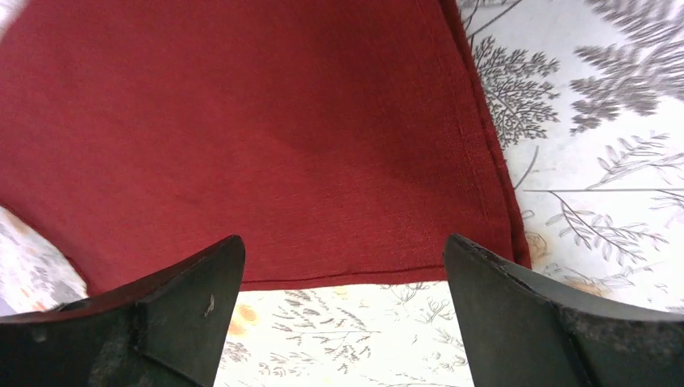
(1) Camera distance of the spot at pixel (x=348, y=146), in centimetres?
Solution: 18.6
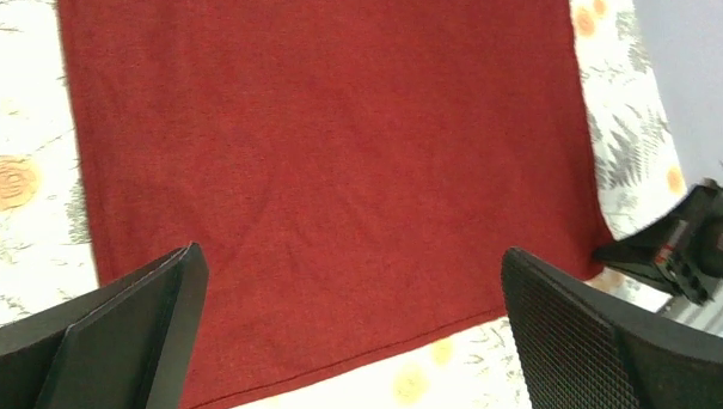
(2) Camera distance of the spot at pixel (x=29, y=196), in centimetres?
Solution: 28.5
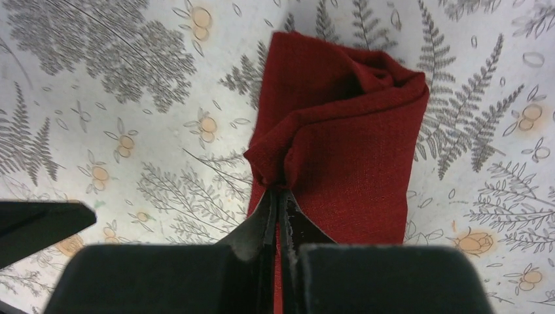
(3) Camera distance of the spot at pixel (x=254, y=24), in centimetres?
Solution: 15.1
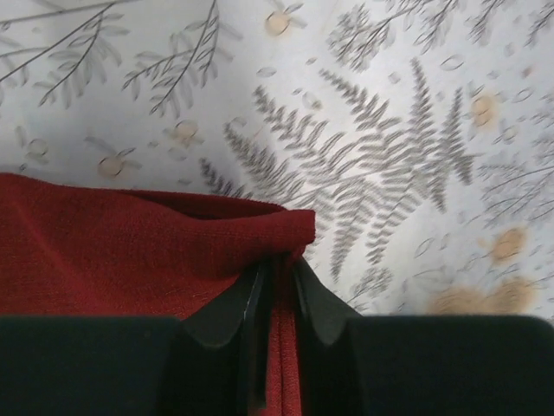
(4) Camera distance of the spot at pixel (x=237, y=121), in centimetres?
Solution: 15.7
